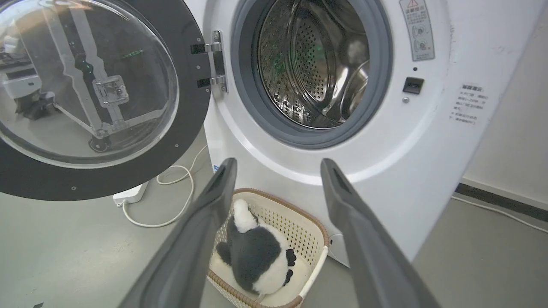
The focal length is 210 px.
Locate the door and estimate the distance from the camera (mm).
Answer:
[188,128], 530 mm

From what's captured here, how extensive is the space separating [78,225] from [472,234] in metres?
1.29

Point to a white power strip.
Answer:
(132,195)

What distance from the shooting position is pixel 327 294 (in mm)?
504

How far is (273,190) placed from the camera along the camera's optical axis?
22.48 inches

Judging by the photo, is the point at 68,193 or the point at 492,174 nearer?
the point at 68,193

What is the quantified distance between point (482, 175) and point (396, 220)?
60.2 centimetres

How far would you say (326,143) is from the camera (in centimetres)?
42.7

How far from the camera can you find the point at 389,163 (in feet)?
1.13

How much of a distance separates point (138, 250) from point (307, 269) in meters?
0.49

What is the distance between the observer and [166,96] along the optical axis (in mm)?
470

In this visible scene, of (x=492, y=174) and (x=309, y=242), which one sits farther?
(x=492, y=174)

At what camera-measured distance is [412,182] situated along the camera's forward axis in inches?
13.08

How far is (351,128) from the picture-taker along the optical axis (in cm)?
38.0

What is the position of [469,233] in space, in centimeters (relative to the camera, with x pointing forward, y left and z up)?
(63.1, -62.0, -25.6)

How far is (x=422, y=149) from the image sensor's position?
11.98 inches

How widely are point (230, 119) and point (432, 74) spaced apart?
44.6 cm

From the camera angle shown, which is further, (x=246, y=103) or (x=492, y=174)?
(x=492, y=174)

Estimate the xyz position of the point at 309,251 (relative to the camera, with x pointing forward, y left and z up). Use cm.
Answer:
(53.1, -9.5, -25.3)
